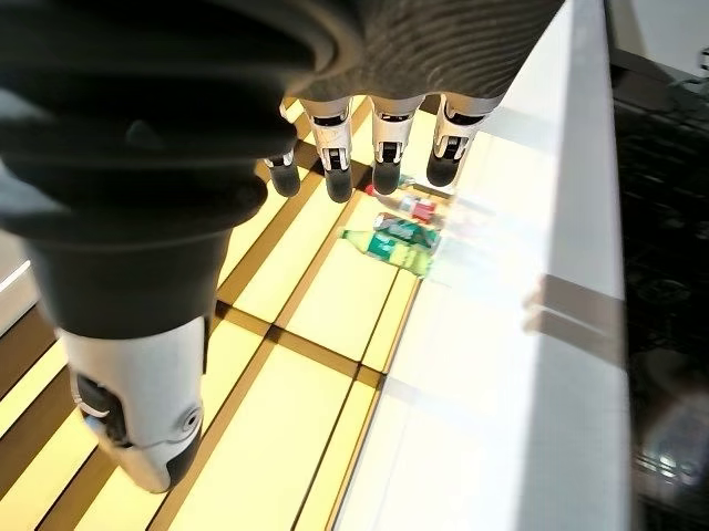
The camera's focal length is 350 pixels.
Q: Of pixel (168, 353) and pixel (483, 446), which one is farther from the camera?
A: pixel (483, 446)
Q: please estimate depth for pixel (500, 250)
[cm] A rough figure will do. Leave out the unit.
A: 24
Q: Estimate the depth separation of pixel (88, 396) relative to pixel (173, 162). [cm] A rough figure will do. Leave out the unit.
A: 2
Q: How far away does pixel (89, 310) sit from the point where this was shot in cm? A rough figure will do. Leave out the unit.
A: 6
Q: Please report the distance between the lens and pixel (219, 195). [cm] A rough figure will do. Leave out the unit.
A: 6
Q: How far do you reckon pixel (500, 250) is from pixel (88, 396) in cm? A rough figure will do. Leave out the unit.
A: 24
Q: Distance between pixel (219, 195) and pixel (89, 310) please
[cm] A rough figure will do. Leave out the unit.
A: 3
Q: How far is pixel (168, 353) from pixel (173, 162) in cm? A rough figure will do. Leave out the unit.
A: 4
